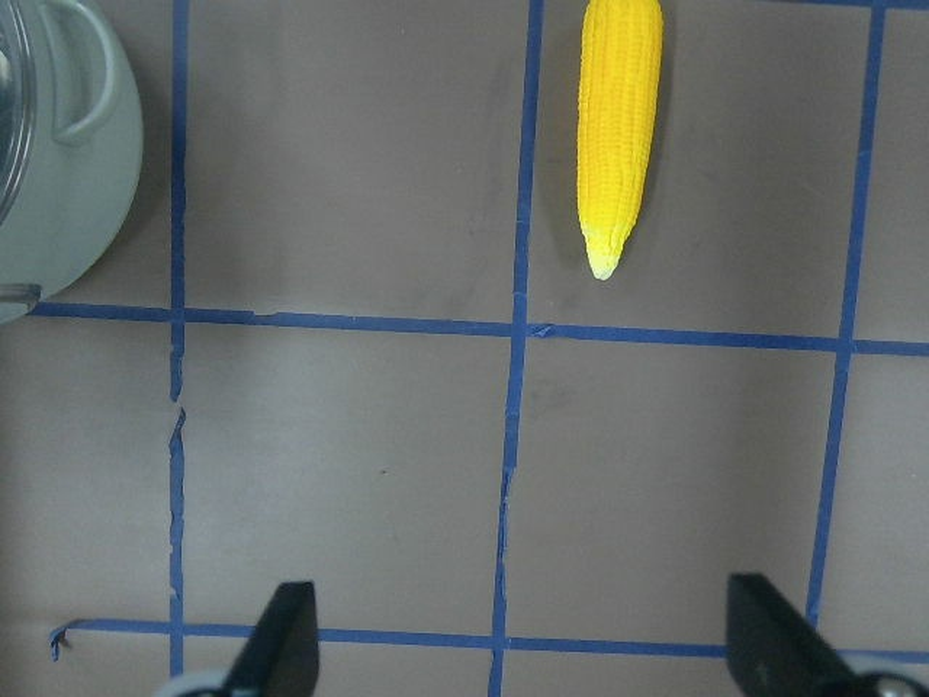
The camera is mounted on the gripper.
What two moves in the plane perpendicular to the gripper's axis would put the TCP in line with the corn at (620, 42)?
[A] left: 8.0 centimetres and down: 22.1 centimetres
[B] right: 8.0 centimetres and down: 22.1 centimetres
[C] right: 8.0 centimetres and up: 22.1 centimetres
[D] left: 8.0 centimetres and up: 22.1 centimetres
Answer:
[C] right: 8.0 centimetres and up: 22.1 centimetres
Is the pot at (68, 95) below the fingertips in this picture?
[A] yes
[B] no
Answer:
[B] no
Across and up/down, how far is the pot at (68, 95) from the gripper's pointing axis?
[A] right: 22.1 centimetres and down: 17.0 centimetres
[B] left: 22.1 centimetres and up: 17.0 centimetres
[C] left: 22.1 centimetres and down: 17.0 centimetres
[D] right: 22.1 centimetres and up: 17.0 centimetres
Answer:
[B] left: 22.1 centimetres and up: 17.0 centimetres
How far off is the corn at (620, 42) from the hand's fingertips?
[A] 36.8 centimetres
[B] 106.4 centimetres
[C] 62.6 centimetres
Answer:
[A] 36.8 centimetres
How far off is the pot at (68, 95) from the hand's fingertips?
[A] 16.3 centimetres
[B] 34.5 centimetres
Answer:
[B] 34.5 centimetres
